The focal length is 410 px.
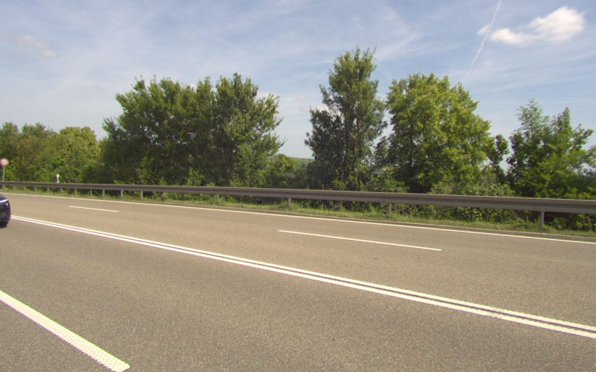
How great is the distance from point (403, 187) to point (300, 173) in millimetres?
4271

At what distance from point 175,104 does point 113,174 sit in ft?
20.8

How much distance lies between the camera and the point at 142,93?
966 inches

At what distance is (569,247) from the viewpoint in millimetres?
8468

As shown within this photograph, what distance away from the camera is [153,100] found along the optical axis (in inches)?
940

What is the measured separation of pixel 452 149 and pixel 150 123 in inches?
694

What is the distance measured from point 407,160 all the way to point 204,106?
12.7 meters

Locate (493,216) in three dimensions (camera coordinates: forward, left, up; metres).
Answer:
(13.34, -6.08, -0.90)

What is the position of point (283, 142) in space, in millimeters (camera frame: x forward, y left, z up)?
(23215, 852, 2397)

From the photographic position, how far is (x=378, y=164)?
18.4 m

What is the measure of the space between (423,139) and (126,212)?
11.7 metres

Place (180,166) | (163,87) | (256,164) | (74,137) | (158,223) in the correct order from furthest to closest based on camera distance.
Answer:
(74,137)
(180,166)
(163,87)
(256,164)
(158,223)

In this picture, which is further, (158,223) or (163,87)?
(163,87)

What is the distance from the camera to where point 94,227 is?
1123 centimetres

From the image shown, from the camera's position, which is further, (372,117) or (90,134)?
(90,134)

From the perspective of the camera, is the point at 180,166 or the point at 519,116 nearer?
the point at 519,116

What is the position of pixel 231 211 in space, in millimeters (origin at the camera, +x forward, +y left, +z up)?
(16129, 2595, -975)

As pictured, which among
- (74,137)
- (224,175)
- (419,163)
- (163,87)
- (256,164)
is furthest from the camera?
(74,137)

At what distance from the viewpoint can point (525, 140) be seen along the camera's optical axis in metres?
14.5

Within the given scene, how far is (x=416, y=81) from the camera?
58.6ft

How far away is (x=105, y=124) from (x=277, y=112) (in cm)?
1155

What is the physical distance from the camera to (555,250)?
8256mm

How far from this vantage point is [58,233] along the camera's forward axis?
9.90m
